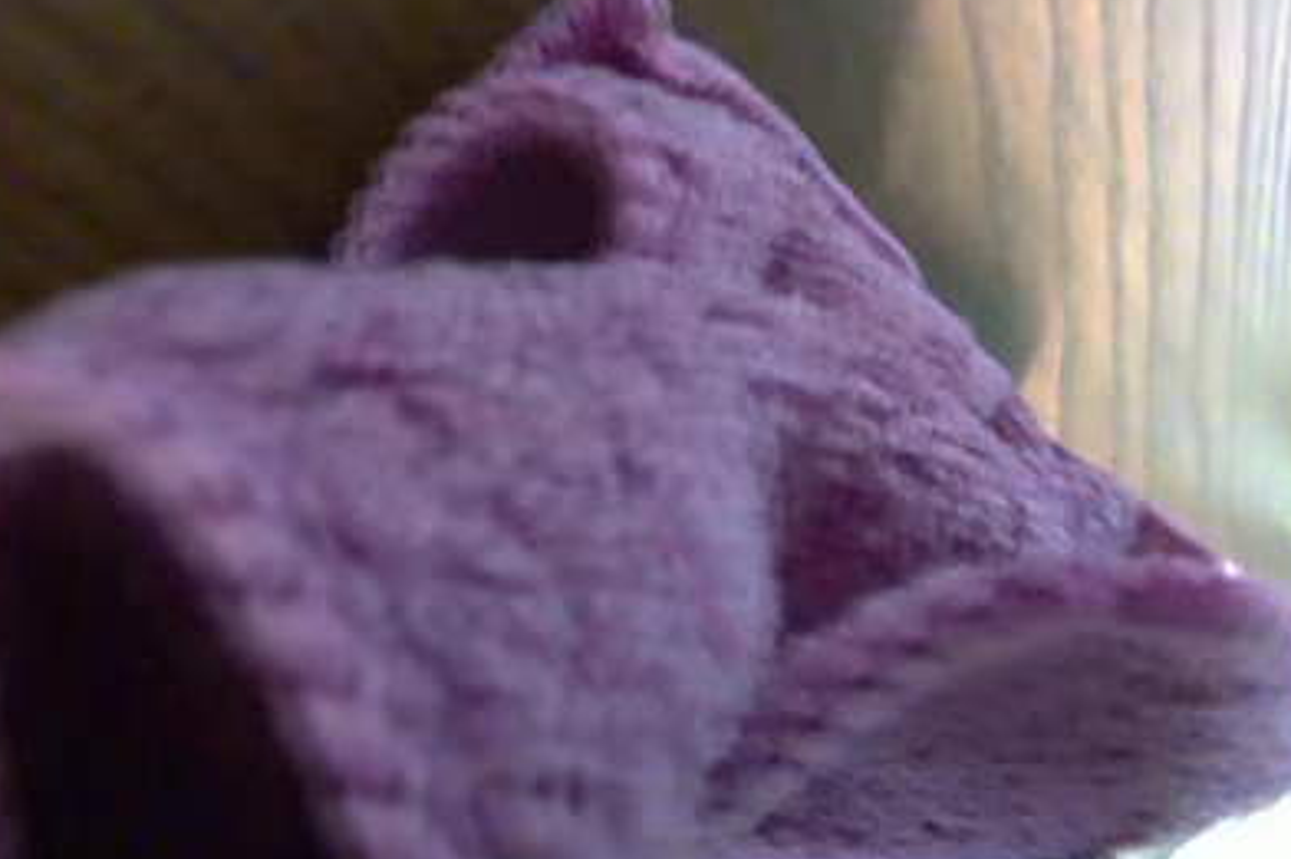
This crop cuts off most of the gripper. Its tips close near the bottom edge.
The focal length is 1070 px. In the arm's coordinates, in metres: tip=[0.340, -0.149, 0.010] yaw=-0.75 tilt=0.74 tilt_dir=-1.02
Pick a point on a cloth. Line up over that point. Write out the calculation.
Cloth: pixel (495, 574)
Going straight down, the gripper lands at: (389, 691)
Offset right in the picture ≈ -0.011 m, ignoring height (the point only appears right of the landing spot because of the viewpoint)
Offset up in the picture ≈ 0.044 m
Picture right, in the arm's axes = (cos(yaw), sin(yaw)) = (cos(-0.75), sin(-0.75)) = (0.732, -0.682)
Picture up, in the arm's axes = (-sin(yaw), cos(yaw)) = (0.682, 0.732)
Move = offset right · picture right + offset up · picture up = -0.011 · (0.732, -0.682) + 0.044 · (0.682, 0.732) = (0.022, 0.040) m
Goal = tip + move = (0.340, -0.149) + (0.022, 0.040) = (0.362, -0.109) m
Length of the move = √(0.022² + 0.040²) = 0.046 m
Already lined up (within 0.02 m)? 0.046 ≥ 0.02, so no
